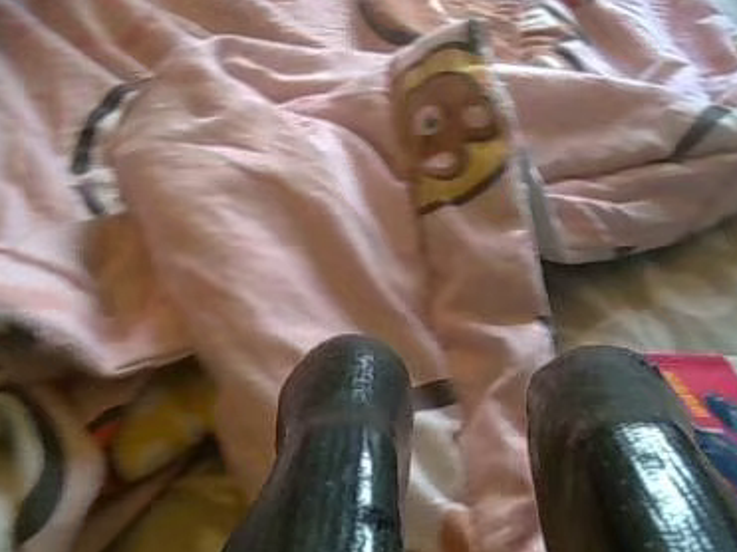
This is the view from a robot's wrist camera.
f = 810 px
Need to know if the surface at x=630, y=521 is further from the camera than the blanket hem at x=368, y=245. No
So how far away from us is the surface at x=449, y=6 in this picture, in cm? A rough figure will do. 63 centimeters
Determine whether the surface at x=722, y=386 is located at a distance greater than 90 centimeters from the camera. No
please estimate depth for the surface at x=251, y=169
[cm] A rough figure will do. 30 centimeters
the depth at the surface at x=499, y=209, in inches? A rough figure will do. 12 inches
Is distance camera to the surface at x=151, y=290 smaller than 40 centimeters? Yes
